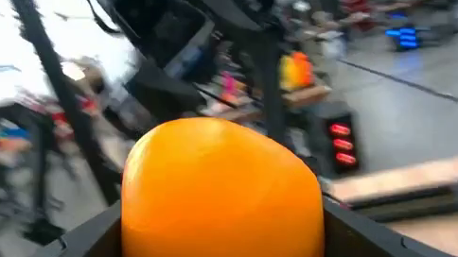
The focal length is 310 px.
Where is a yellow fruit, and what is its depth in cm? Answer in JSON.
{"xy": [224, 222], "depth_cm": 8.0}
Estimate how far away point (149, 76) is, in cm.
24.5
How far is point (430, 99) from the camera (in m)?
3.174
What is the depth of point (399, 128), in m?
2.784
